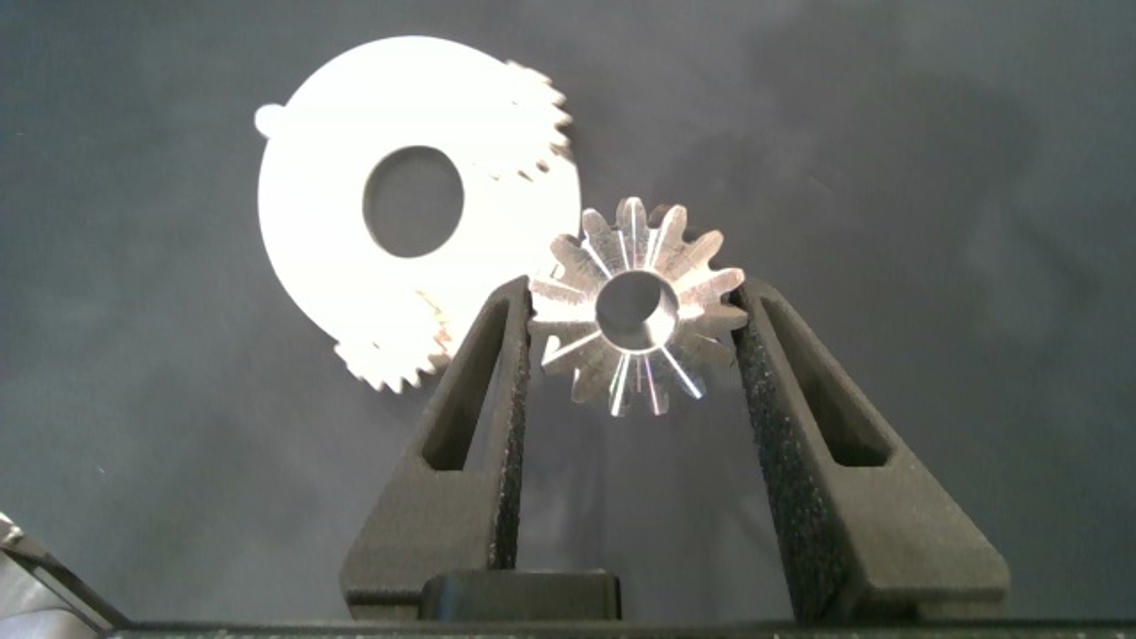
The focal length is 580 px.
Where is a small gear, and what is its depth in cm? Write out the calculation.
Location: (636, 355)
Edge pixels: (535, 306), (732, 306)
Span in pixels = 732 - 535 = 197 px
Real span: about 3.7 cm
Depth = focal length * real span / span in pixels = 580 * 3.7 / 197 = 10.9 cm
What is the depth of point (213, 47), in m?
0.261
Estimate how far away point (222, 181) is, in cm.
26.4
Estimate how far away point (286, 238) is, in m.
0.248
